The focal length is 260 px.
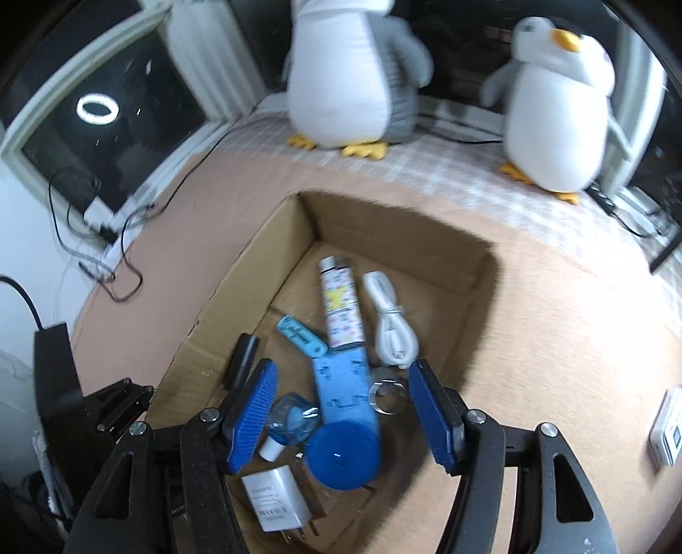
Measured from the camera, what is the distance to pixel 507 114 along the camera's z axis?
196 mm

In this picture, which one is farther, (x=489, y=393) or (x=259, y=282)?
(x=259, y=282)

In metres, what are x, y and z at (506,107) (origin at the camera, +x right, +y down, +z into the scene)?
(0.183, -0.211, 0.194)

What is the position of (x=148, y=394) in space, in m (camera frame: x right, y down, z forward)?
(-0.165, 0.084, 0.167)

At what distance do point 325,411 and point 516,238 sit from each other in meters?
0.231

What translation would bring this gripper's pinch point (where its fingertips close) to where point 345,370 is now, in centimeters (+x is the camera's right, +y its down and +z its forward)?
(0.1, 1.7, 5.4)

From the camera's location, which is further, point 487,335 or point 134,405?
point 134,405

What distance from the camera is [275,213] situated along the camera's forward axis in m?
0.200

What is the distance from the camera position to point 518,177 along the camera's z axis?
0.784ft

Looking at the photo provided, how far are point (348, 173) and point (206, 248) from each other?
0.653 feet

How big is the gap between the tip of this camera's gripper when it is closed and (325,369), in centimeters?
6.2

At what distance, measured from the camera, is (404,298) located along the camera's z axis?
8.10 inches

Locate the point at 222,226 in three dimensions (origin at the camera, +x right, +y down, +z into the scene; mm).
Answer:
(-156, -89, 308)

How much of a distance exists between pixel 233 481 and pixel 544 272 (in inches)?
13.22

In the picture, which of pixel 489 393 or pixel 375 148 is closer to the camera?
pixel 489 393

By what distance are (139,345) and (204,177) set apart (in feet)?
0.988

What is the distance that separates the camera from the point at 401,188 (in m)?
0.267

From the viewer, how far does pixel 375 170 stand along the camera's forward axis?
0.291m

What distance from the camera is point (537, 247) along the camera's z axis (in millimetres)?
202

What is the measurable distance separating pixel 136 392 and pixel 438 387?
0.228 meters

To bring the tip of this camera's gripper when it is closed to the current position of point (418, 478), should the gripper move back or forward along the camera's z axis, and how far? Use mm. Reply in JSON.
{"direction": "back", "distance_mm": 28}

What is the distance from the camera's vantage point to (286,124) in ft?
1.333

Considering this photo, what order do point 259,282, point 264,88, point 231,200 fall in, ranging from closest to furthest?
point 259,282 → point 231,200 → point 264,88

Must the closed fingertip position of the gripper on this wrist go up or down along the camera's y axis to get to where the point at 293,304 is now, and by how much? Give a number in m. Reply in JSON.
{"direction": "up", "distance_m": 0.029}

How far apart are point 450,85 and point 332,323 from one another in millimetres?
391

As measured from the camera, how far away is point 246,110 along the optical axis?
0.471m

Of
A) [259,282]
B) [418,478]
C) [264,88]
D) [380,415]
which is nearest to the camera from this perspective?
[418,478]
